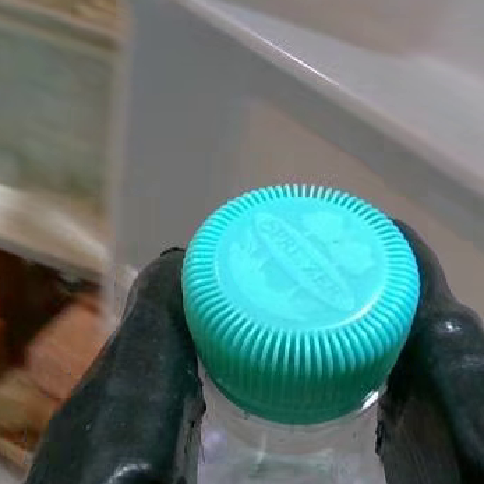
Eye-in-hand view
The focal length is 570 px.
Q: Tell me how wide the teal ribbed cap at (300,278) is.
A: 3.0cm
